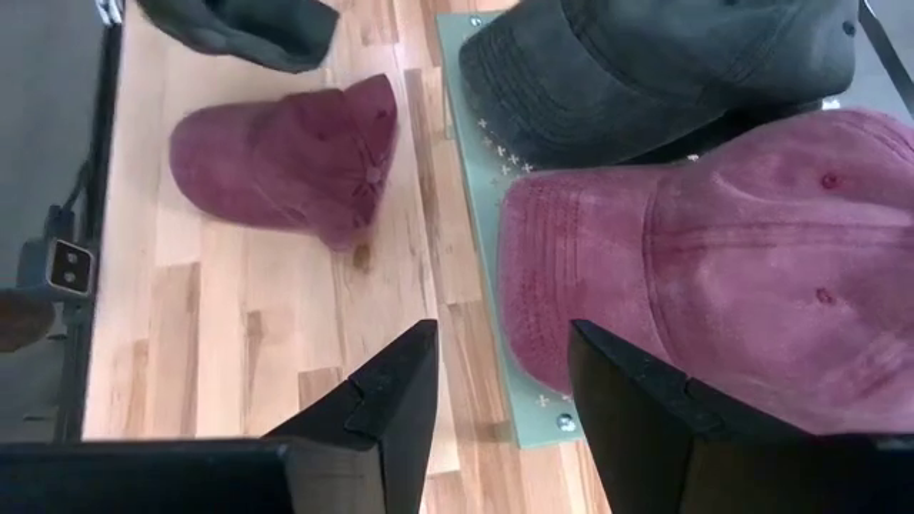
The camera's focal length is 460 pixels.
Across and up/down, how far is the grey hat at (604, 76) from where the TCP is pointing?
Right by 0.066 m and up by 0.059 m.

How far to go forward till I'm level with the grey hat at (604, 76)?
0.177 m.

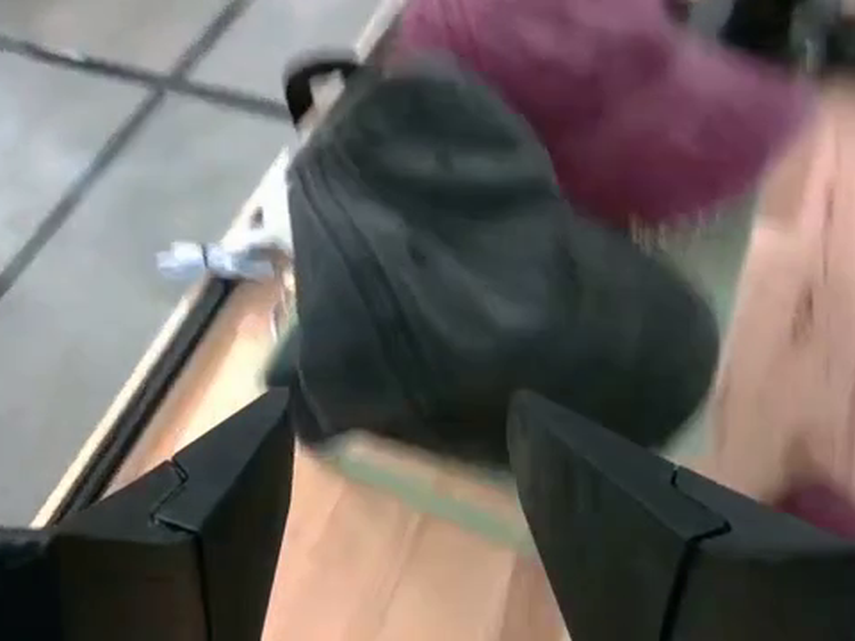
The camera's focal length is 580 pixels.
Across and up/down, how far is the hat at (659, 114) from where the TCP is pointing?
Right by 0.151 m and up by 0.057 m.

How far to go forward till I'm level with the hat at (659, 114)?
0.222 m.

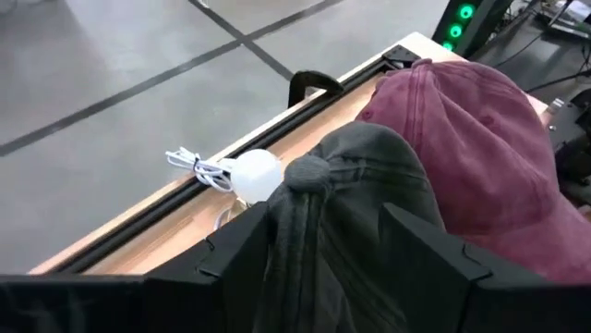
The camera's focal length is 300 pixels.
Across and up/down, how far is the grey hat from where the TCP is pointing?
Right by 0.018 m and up by 0.009 m.

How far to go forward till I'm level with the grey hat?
0.028 m.

